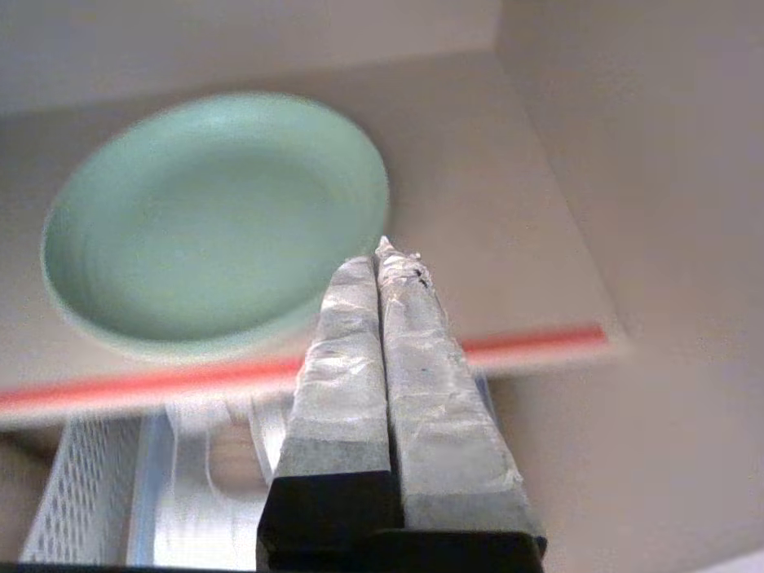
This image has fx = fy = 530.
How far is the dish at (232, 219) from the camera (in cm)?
30.9
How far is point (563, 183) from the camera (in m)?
0.307
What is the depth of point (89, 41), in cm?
38.7
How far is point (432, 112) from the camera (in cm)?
37.0
